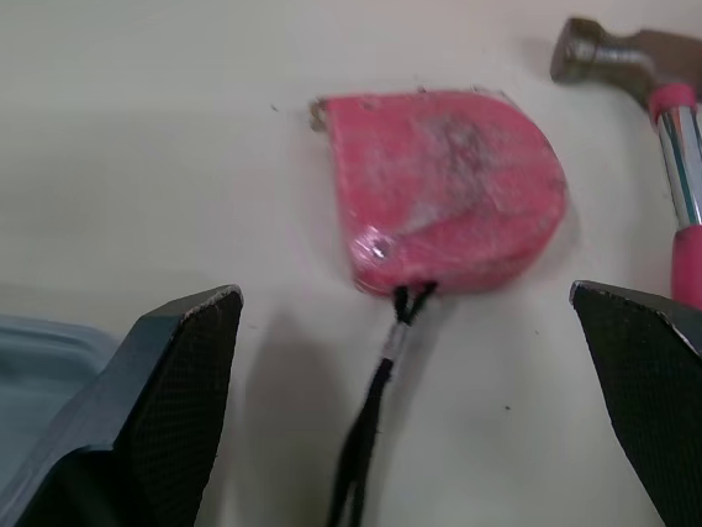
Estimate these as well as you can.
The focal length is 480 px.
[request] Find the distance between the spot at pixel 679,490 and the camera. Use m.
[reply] Estimated at 0.07m.
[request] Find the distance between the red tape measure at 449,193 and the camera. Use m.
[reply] Estimated at 0.11m.
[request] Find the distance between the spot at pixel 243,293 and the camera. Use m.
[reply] Estimated at 0.11m.
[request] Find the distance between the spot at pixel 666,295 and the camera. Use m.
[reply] Estimated at 0.11m.
